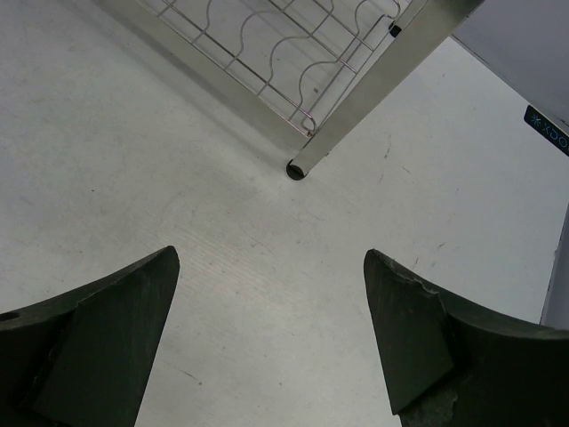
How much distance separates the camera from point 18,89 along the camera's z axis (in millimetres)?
311

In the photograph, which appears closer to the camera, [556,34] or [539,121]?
[556,34]

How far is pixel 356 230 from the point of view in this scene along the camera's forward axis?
1.257 feet

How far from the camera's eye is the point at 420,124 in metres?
0.447

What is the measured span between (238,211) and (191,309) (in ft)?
0.337

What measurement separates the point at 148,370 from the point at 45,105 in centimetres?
30.3

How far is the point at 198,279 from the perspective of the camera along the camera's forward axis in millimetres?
322

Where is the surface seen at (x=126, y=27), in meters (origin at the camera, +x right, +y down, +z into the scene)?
(-0.163, -0.197, 0.354)

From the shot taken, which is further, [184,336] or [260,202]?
[260,202]

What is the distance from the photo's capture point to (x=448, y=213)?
0.427 meters

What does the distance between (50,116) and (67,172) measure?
2.20 inches

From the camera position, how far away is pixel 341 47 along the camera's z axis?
1.414ft

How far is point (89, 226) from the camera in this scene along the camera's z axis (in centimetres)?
30.4

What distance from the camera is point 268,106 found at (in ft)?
0.970

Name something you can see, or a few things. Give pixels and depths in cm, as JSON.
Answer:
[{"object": "table", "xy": [133, 159], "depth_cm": 32.8}]

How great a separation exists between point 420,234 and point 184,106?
0.299 metres

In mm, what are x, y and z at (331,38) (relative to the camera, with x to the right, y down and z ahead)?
(57, -223, 429)

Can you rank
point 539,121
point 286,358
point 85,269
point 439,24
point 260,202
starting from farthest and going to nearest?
point 539,121 > point 260,202 > point 286,358 > point 85,269 > point 439,24
